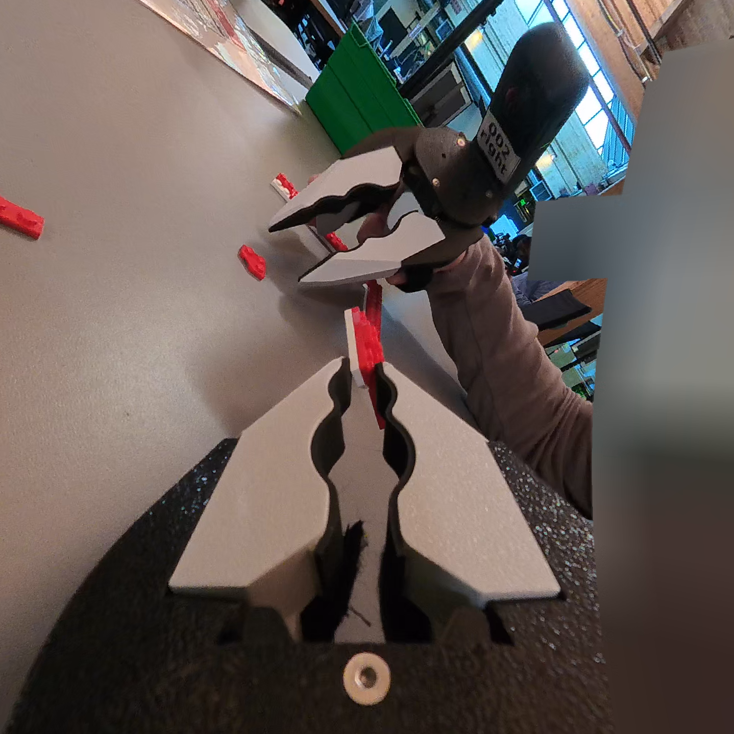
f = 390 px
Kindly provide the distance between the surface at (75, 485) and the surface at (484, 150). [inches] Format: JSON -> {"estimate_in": 12.1}
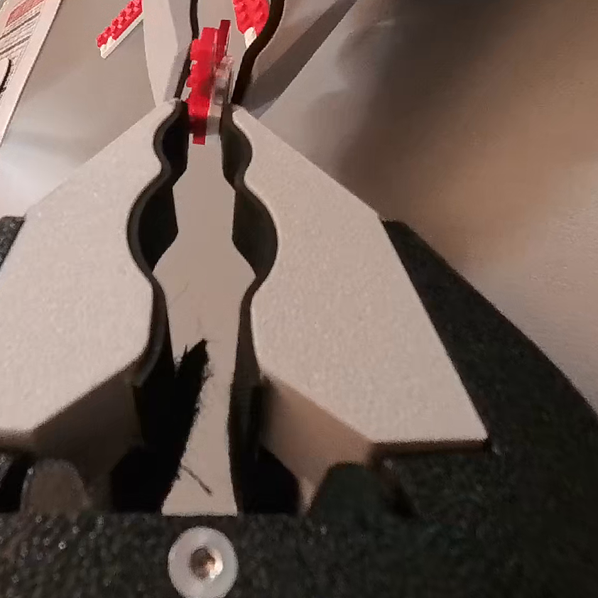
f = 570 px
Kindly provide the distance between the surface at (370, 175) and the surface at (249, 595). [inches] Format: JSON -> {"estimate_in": 5.2}
